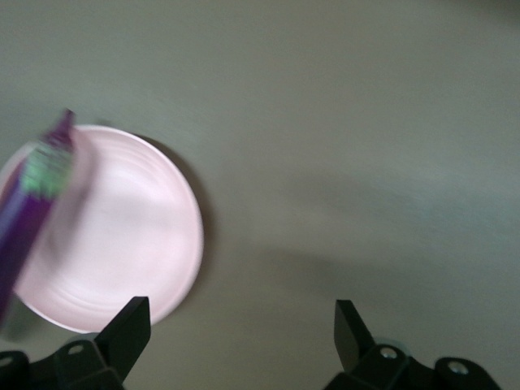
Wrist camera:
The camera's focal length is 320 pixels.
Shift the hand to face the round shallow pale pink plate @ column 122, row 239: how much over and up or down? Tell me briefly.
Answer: 13.0 centimeters to the left and 0.8 centimeters up, roughly.
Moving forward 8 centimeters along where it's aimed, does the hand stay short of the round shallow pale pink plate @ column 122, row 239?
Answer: yes
